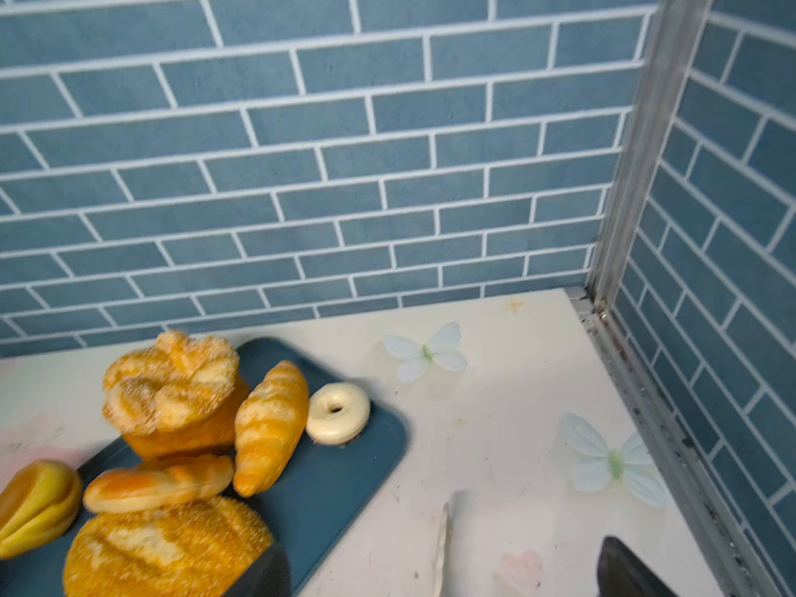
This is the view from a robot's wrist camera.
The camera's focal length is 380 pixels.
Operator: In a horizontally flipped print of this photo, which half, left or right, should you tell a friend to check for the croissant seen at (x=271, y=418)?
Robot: right
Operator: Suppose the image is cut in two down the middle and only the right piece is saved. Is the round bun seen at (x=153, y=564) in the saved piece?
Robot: no
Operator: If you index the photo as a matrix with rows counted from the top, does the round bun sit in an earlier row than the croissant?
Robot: no
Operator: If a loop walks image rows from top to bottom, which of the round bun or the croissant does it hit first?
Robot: the croissant
